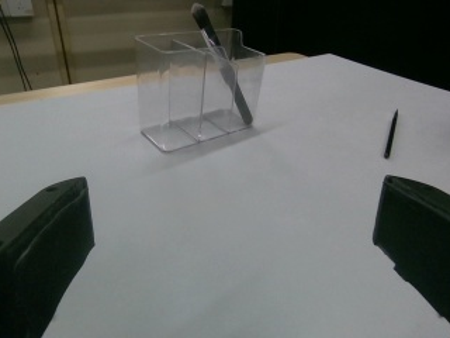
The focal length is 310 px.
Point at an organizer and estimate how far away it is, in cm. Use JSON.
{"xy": [197, 79], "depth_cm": 28.4}
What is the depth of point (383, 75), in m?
0.582
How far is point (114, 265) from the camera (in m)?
0.198
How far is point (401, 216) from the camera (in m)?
0.083
